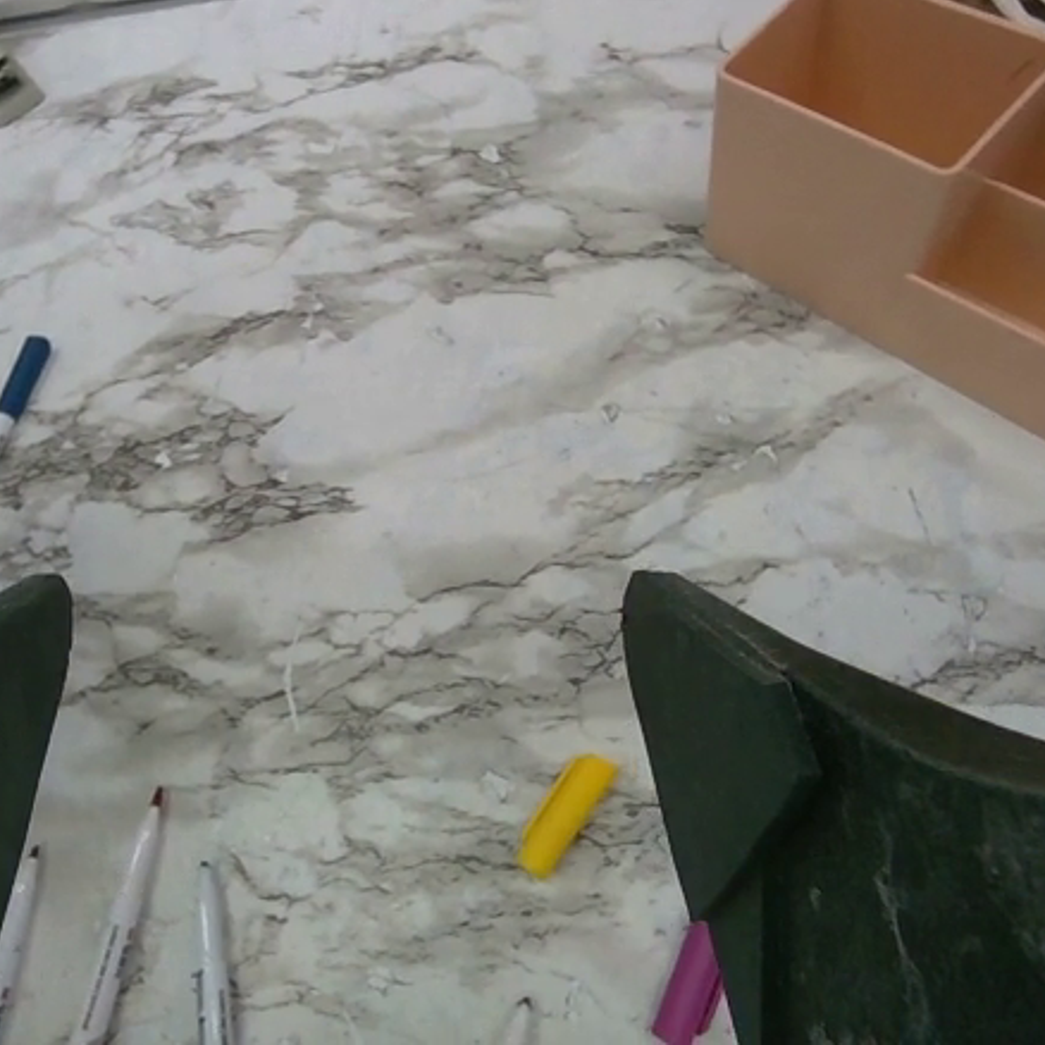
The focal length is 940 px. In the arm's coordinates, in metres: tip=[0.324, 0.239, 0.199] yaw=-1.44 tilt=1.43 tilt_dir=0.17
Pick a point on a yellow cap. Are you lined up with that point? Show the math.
Yellow cap: pixel (588, 776)
Where the gripper would land if lowered straight down: (510, 815)
Gap right in the picture ≈ 0.026 m
Gap up in the picture ≈ 0.008 m
Picture right, in the arm's axes = (cos(yaw), sin(yaw)) = (cos(-1.44), sin(-1.44)) = (0.130, -0.991)
Picture up, in the arm's axes = (-sin(yaw), cos(yaw)) = (0.991, 0.130)
Move = gap right × picture right + gap up × picture up = 0.026 × (0.130, -0.991) + 0.008 × (0.991, 0.130) = (0.011, -0.025) m
Target = tip + move = (0.324, 0.239) + (0.011, -0.025) = (0.335, 0.214) m
Distance to move = √(0.011² + (-0.025)²) = 0.027 m
Lined up (within 0.02 m)? 0.027 ≥ 0.02, so no
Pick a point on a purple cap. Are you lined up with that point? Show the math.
Purple cap: pixel (683, 1008)
Where the gripper would land if lowered straight down: (510, 815)
Gap right in the picture ≈ 0.044 m
Gap up in the picture ≈ -0.056 m
Picture right, in the arm's axes = (cos(yaw), sin(yaw)) = (cos(-1.44), sin(-1.44)) = (0.130, -0.991)
Picture up, in the arm's axes = (-sin(yaw), cos(yaw)) = (0.991, 0.130)
Move = gap right × picture right + gap up × picture up = 0.044 × (0.130, -0.991) + (-0.056) × (0.991, 0.130) = (-0.050, -0.051) m
Target = tip + move = (0.324, 0.239) + (-0.050, -0.051) = (0.274, 0.188) m
Distance to move = √((-0.050)² + (-0.051)²) = 0.071 m
Lined up (within 0.02 m)? 0.071 ≥ 0.02, so no
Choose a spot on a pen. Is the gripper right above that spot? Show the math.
Pen: pixel (127, 907)
Where the gripper would land if lowered straight down: (510, 815)
Gap right in the picture ≈ -0.127 m
Gap up in the picture ≈ -0.024 m
Picture right, in the arm's axes = (cos(yaw), sin(yaw)) = (cos(-1.44), sin(-1.44)) = (0.130, -0.991)
Picture up, in the arm's axes = (-sin(yaw), cos(yaw)) = (0.991, 0.130)
Move = gap right × picture right + gap up × picture up = -0.127 × (0.130, -0.991) + (-0.024) × (0.991, 0.130) = (-0.040, 0.123) m
Target = tip + move = (0.324, 0.239) + (-0.040, 0.123) = (0.284, 0.362) m
Distance to move = √((-0.040)² + 0.123²) = 0.129 m
Lined up (within 0.02 m)? 0.129 ≥ 0.02, so no
